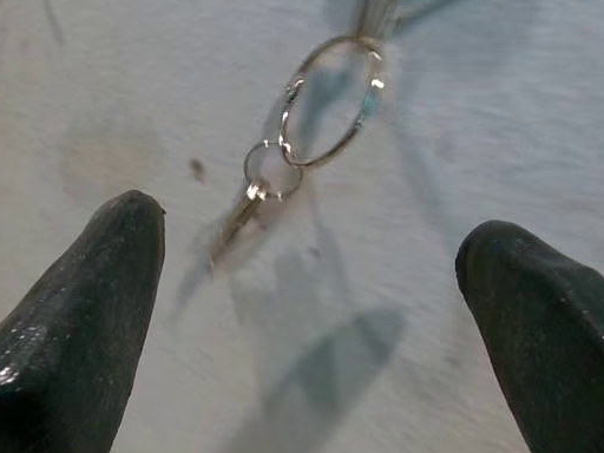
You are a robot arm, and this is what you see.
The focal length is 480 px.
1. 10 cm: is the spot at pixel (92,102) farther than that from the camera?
Yes.
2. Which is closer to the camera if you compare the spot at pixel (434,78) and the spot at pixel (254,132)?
spot at pixel (434,78)
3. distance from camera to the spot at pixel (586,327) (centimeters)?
6.5
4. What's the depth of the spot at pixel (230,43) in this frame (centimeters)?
17.0
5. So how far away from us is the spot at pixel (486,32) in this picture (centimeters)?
12.0
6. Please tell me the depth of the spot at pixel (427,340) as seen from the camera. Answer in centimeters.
13.6
